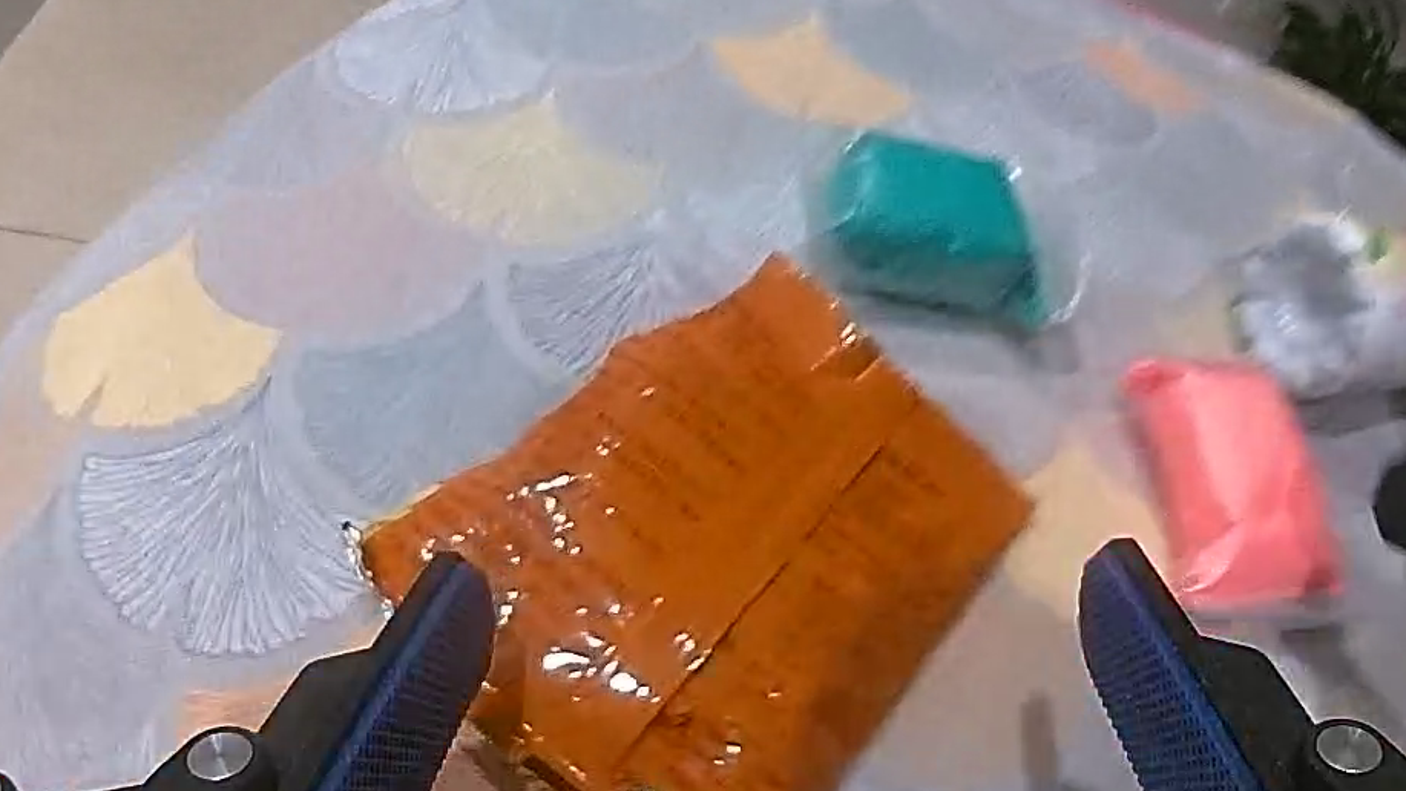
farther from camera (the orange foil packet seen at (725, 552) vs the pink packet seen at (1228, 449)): the pink packet
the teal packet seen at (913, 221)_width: 5 cm
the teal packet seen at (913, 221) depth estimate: 19 cm
